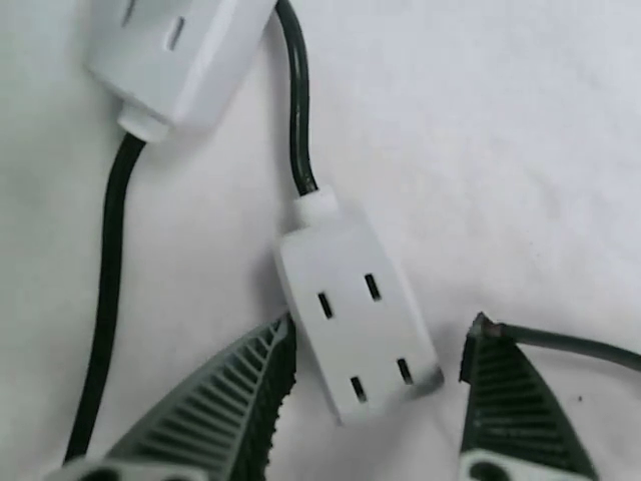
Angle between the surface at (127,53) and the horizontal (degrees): 16 degrees
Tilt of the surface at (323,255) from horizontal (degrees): 15 degrees
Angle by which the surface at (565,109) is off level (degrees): 0 degrees
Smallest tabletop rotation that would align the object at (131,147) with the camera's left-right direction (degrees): 77 degrees
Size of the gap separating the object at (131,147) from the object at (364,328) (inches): 1.6 inches
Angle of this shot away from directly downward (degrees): 9 degrees
